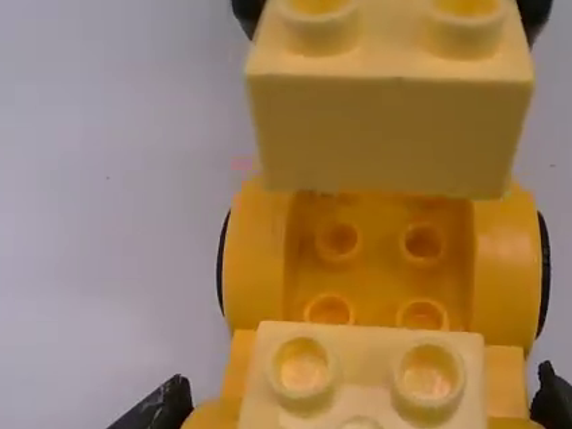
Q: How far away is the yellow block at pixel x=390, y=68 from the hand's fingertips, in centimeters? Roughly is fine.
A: Approx. 6cm
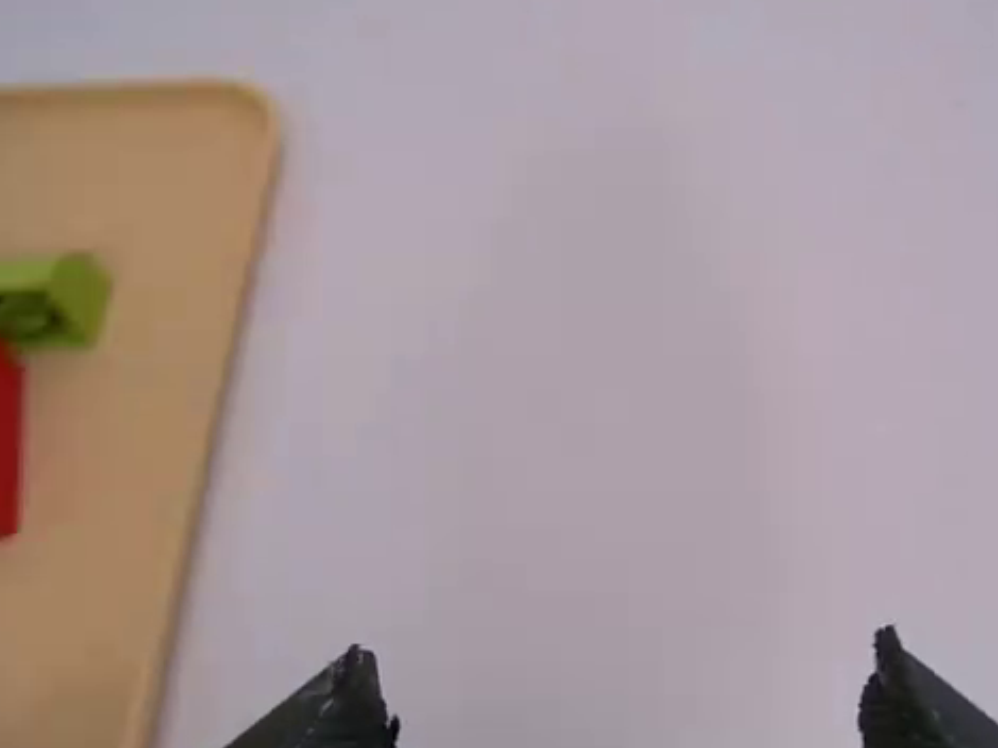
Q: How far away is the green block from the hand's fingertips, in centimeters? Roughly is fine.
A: Approx. 26cm
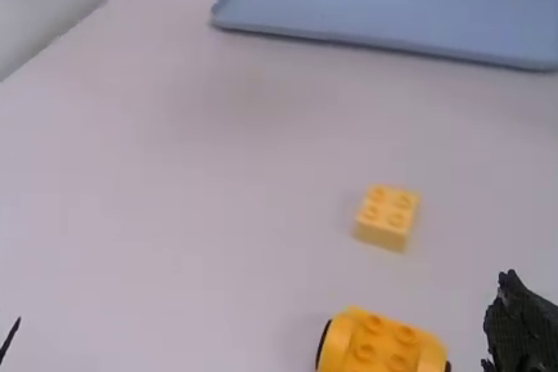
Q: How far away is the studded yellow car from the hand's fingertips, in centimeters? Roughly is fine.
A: Approx. 18cm
